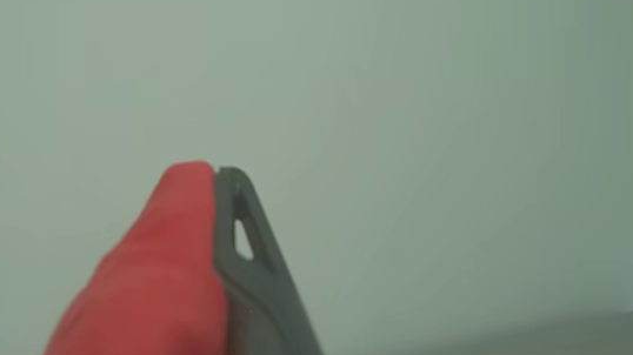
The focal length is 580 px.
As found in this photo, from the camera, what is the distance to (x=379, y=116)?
585 mm

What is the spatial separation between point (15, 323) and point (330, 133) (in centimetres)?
33.9

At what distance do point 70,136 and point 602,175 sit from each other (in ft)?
2.014

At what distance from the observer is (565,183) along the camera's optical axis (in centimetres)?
71.8

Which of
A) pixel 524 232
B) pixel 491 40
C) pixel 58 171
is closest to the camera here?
pixel 58 171

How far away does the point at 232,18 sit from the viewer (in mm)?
469

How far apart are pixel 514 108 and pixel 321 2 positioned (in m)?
0.252

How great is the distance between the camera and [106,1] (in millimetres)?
412

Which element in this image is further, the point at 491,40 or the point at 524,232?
the point at 524,232

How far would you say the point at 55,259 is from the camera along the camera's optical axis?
1.594ft

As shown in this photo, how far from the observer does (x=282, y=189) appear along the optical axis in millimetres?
570

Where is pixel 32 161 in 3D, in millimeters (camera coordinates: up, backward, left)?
(11, -438, 229)

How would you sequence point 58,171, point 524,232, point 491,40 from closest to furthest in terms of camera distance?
point 58,171 < point 491,40 < point 524,232

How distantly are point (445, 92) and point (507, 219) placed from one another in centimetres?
19.5

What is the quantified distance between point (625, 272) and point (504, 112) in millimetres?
360

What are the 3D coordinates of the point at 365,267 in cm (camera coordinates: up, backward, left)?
(-9.8, -65.4, -5.0)

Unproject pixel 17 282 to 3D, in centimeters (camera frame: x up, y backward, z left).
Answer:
(-9.3, -47.7, 26.0)

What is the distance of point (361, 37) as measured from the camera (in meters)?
0.536

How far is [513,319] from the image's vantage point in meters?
0.784

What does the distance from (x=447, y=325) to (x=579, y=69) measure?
1.080 ft

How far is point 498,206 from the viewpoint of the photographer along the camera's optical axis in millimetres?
692
